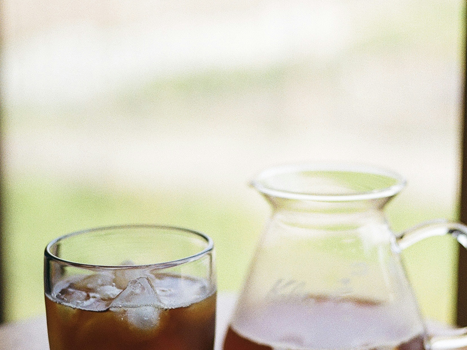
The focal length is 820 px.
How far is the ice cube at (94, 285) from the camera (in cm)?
57.4
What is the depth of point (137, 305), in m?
0.56
